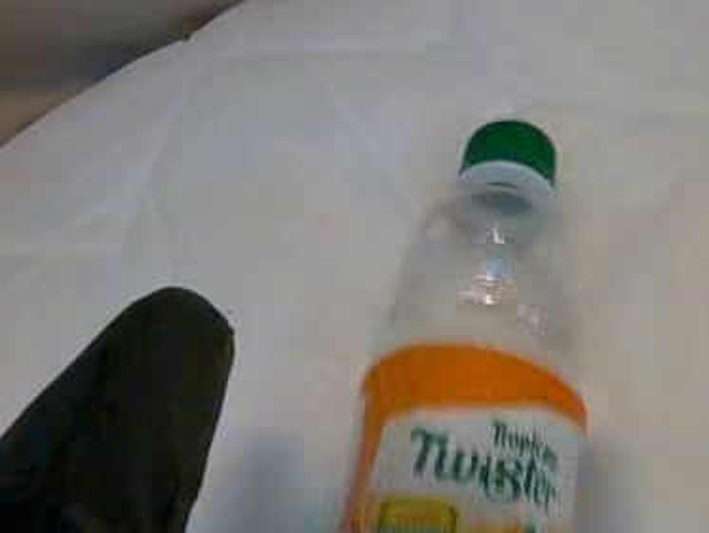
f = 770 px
nearest pick (point (630, 10), the green cap seen at (508, 147))	The green cap seen at (508, 147).
nearest to cam (point (421, 149)|point (624, 522))	Point (624, 522).
distance between point (339, 316) and the green cap seen at (508, 147)	7.5 cm.
closer to camera (point (257, 427) vs point (605, 8))	Point (257, 427).
camera-to-point (339, 316) distance	23.8 cm.
